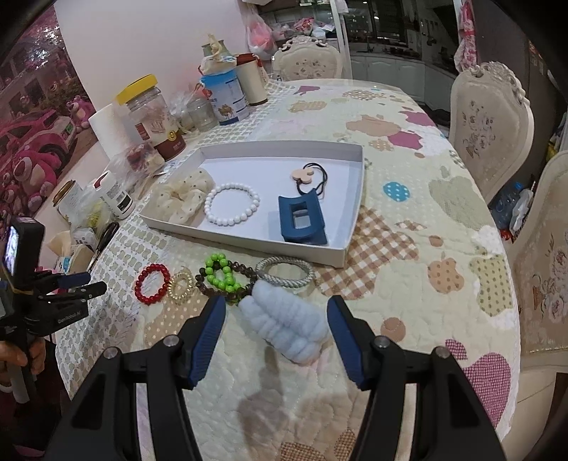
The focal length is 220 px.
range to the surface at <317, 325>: 15.7 cm
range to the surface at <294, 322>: 16.2 cm
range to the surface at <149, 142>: 47.0 cm
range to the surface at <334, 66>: 107.8 cm
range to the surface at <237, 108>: 53.8 cm
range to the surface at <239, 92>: 51.4 cm
